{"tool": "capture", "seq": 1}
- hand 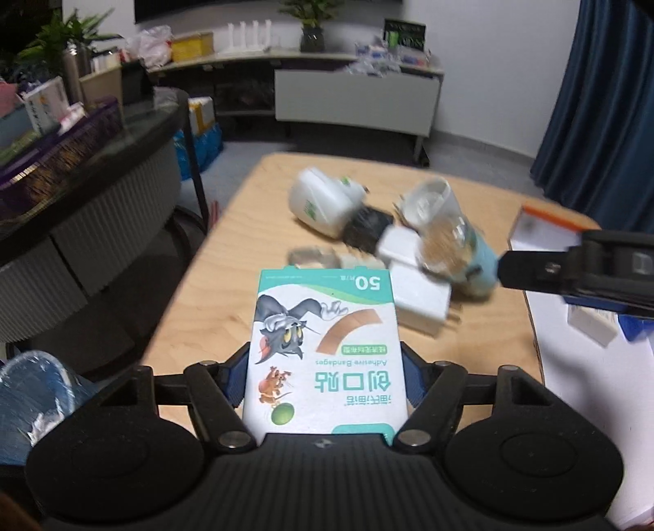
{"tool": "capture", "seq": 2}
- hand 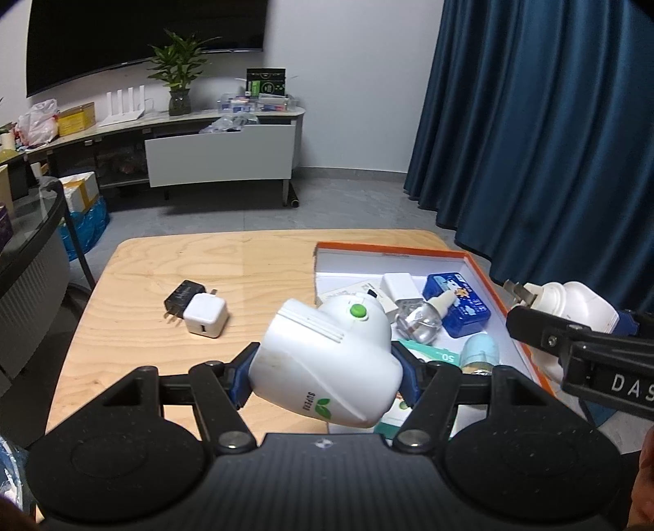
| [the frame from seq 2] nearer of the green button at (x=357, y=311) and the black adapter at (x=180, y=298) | the green button |
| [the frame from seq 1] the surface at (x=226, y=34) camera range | 42.8 inches |
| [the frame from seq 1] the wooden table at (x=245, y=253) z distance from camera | 10.7 inches |
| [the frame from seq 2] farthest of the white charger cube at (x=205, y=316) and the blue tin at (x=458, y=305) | the blue tin |
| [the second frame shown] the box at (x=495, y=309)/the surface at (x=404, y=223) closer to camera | the box at (x=495, y=309) |
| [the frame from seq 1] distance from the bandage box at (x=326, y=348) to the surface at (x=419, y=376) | 1.7 inches |
